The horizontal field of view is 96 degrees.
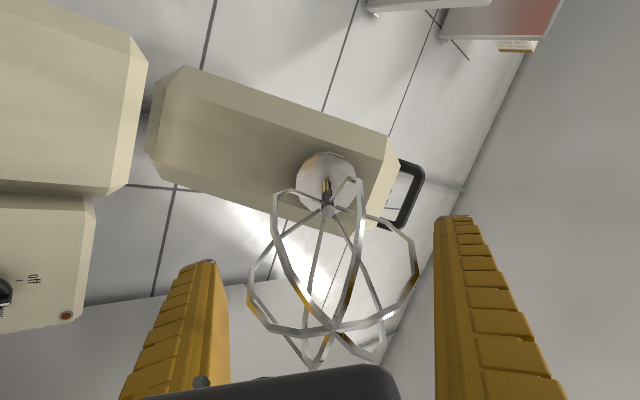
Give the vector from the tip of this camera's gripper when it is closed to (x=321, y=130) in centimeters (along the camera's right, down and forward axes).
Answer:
(-0.2, -12.9, 23.0)

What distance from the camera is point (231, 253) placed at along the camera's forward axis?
716mm

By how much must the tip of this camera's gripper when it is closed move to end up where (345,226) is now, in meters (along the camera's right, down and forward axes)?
(0.034, 0.005, 0.259)

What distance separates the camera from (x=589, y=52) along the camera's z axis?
1.165 m

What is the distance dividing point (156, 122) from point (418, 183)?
39.3 centimetres

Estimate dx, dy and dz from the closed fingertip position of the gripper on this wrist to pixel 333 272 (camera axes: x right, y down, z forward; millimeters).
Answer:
(45, 226, 871)

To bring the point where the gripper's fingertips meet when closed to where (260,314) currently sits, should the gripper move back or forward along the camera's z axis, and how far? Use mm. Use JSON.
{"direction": "back", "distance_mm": 46}

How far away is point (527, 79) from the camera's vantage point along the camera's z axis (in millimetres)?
1309

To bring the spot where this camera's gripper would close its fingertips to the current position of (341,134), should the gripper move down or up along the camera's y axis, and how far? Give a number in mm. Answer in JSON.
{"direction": "up", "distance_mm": 125}

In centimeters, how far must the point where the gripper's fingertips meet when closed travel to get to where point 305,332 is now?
6.3

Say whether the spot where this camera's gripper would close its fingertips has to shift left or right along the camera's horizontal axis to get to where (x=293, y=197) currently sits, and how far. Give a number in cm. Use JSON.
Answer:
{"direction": "left", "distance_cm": 4.1}

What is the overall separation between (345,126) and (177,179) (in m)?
0.258

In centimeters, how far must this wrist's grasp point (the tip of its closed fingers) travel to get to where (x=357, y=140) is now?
26.7

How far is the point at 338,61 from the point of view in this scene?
69.3 cm

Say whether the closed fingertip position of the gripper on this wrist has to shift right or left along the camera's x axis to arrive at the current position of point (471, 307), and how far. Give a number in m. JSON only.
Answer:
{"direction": "right", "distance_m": 0.039}

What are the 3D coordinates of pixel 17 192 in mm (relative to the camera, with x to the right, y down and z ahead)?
(-300, -7, 287)

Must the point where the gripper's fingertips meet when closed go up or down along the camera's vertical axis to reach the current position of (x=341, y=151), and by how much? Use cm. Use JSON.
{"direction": "up", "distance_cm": 10.0}

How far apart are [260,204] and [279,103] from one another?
14.8cm

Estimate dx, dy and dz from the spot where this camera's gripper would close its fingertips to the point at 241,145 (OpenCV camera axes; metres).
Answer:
(-0.110, -0.108, 0.225)

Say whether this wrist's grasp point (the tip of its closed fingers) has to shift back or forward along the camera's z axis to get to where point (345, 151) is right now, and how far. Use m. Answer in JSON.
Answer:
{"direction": "forward", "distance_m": 0.225}
